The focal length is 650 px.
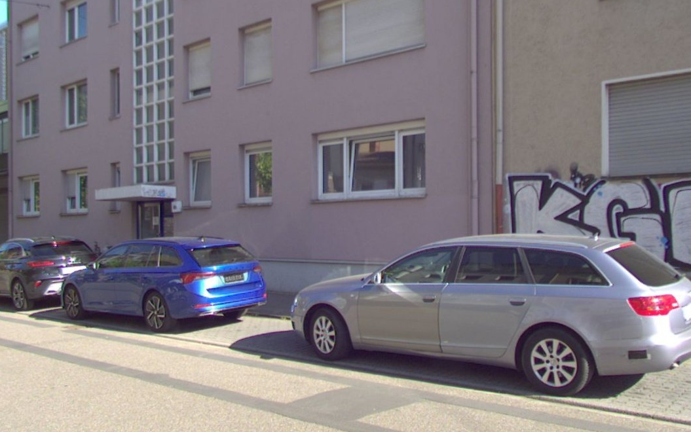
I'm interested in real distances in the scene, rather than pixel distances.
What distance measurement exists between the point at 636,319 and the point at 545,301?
2.63 ft

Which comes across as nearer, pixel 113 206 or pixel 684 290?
pixel 684 290

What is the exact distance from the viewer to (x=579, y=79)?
34.3 feet

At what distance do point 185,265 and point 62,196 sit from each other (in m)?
13.6

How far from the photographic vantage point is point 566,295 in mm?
6096

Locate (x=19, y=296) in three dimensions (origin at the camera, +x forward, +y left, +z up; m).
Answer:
(13.38, 6.77, -1.63)

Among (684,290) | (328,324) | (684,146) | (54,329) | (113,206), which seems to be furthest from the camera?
(113,206)

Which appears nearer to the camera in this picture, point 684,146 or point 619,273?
point 619,273

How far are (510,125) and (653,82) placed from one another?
7.42 ft

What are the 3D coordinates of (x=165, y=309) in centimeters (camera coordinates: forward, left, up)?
(1012, 282, -142)

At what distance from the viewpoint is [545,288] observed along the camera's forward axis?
621cm

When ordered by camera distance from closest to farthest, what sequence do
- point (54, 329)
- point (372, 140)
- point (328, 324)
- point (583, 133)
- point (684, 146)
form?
point (328, 324) < point (684, 146) < point (583, 133) < point (54, 329) < point (372, 140)

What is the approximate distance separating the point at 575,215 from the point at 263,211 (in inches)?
284

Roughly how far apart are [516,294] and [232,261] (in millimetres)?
5332

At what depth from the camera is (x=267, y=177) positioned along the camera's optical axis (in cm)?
1705

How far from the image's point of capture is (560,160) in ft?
34.9

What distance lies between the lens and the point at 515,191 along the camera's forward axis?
11.1 meters

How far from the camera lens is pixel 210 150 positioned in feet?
53.5

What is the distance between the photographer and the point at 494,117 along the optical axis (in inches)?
447

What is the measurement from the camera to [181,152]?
56.2ft

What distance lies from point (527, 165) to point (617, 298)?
536 cm

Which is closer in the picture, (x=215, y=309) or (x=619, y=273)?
(x=619, y=273)

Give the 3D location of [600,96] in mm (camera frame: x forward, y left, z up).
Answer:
(10235, -3947, 1795)
